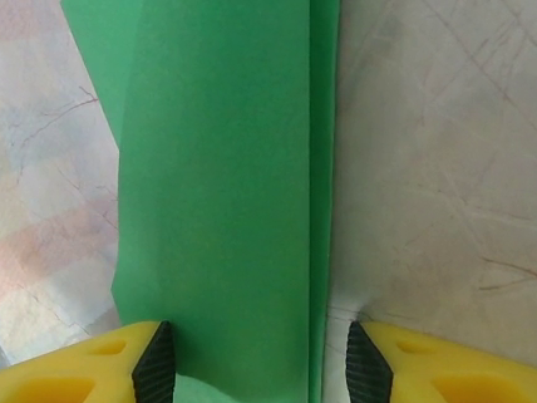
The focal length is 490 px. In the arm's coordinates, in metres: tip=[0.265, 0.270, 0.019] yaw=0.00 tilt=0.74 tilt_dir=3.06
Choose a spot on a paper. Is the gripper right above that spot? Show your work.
Paper: pixel (235, 109)
Going straight down, the gripper lands at: (261, 345)
Offset right in the picture ≈ 0.000 m
Offset up in the picture ≈ 0.048 m
Picture right, in the arm's axes = (cos(yaw), sin(yaw)) = (cos(0.00), sin(0.00)) = (1.000, 0.000)
Picture up, in the arm's axes = (-sin(yaw), cos(yaw)) = (0.000, 1.000)
Move = offset right · picture right + offset up · picture up = 0.000 · (1.000, 0.000) + 0.048 · (0.000, 1.000) = (0.000, 0.048) m
New position = tip + move = (0.265, 0.270) + (0.000, 0.048) = (0.265, 0.318) m
Distance to move = √(0.000² + 0.048²) = 0.048 m
Lined up (within 0.02 m)? 0.048 ≥ 0.02, so no
